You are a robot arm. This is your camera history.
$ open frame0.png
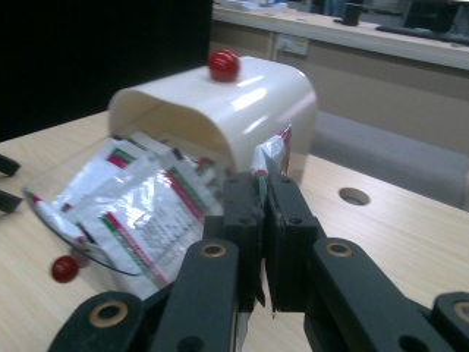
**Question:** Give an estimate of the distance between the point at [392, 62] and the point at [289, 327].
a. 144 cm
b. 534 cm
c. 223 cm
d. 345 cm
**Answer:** a

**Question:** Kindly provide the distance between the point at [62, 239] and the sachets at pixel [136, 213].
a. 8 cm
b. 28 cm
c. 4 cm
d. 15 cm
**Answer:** c

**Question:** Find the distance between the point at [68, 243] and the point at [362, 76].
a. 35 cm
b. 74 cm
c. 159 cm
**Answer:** c

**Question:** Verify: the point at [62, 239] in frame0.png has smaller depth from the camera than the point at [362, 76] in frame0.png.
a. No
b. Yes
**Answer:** b

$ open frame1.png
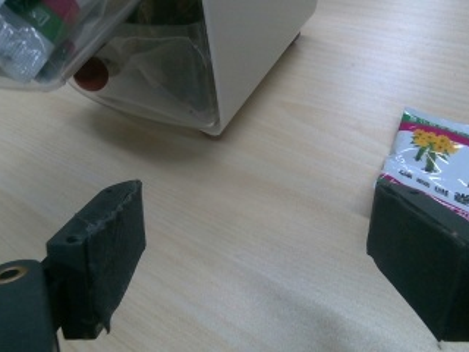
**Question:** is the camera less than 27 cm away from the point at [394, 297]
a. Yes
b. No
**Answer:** a

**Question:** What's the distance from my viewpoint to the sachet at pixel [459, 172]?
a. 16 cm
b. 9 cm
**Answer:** a

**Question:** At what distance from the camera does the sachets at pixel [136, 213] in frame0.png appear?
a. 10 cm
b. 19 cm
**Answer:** b

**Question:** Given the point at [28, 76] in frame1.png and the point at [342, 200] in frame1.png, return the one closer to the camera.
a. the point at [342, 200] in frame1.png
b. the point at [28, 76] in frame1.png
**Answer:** b

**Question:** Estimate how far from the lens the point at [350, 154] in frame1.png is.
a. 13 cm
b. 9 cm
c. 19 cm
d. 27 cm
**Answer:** c

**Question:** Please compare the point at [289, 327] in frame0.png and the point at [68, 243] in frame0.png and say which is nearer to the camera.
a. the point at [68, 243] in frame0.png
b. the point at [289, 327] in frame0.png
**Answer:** a

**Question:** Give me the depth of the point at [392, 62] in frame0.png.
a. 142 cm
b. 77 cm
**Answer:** a

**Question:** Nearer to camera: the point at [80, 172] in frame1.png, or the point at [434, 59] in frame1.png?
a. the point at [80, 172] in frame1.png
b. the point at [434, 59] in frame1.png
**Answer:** a

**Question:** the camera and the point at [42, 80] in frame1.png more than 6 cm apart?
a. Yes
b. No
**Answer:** a

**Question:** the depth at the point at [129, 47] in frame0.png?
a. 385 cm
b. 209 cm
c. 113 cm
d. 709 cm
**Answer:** c

